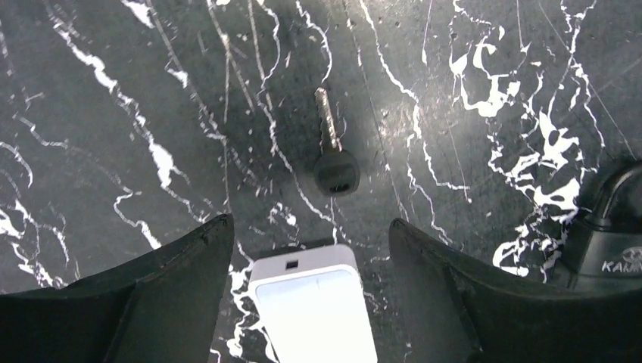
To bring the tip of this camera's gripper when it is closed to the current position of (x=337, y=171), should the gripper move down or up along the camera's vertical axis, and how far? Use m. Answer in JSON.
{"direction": "up", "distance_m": 0.025}

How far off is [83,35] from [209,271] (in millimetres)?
140

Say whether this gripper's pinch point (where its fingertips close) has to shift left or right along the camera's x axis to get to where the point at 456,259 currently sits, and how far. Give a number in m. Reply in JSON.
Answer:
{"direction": "right", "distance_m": 0.043}

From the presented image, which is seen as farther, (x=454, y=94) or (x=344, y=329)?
(x=344, y=329)

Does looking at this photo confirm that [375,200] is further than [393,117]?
Yes

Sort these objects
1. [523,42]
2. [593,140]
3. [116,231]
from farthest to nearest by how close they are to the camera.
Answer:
[116,231]
[593,140]
[523,42]

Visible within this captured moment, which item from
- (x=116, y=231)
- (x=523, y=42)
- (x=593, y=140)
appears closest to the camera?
(x=523, y=42)

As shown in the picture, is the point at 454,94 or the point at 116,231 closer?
the point at 454,94

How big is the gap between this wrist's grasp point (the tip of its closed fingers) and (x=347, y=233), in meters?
0.072

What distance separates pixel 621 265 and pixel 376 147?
0.542 feet

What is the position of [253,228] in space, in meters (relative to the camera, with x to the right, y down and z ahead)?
(-0.040, 0.029, 0.213)

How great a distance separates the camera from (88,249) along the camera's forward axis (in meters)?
0.220

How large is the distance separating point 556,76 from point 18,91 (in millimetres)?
289

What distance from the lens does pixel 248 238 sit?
0.217 m

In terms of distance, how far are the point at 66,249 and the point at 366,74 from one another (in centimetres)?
22.6

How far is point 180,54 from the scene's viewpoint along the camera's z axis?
0.167 metres

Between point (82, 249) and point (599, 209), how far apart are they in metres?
0.331

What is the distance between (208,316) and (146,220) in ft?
0.396

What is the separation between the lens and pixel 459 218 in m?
0.211

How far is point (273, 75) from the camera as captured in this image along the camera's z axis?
17.2 cm

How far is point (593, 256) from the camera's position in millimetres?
196

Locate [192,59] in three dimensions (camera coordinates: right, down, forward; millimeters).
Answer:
(-63, -65, 168)

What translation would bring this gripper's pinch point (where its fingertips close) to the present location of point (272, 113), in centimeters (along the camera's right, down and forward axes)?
(-2.1, -5.7, 3.2)

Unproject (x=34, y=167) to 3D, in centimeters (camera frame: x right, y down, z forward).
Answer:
(-16.8, -1.0, 19.3)

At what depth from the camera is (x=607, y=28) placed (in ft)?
0.536

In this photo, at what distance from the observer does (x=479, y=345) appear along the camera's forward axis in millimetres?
68

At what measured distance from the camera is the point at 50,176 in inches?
7.72
